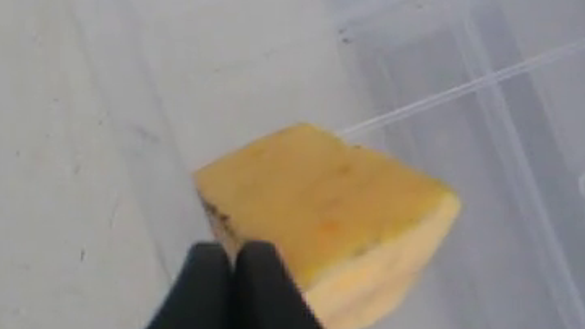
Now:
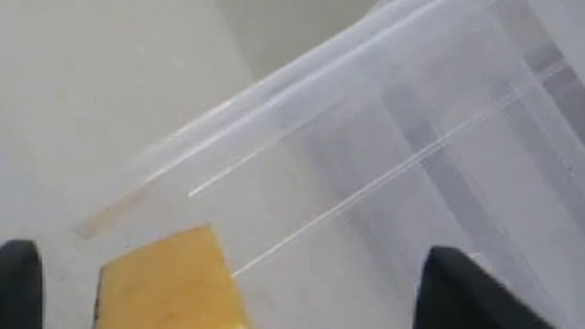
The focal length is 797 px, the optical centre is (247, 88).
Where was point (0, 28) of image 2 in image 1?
out of view
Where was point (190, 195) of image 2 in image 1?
[240, 82]
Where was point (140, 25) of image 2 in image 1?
out of view
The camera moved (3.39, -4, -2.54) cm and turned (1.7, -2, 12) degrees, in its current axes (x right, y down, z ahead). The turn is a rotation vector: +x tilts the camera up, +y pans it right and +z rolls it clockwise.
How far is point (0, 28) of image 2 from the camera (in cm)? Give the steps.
In image 1: out of view, so can't triangulate
Depth by eye ~ 35.6 cm
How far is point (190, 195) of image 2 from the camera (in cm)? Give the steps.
In image 1: (240, 82)
Lens distortion: small
Corrected for the turn = (240, 82) rotated by (-1.7, 2, -12) degrees = (269, 104)
Shift in y = 104 - 195 = -91 px
Pixels from centre = 104 - 88 = 16 px
Depth = (focal length * move down - pixels from centre * move ahead) / shift = (797 * (-4) - 16 * (-2.54)) / (-91) = (-3188 - (-40.64)) / (-91) = -3147.36 / (-91) = 34.6 cm
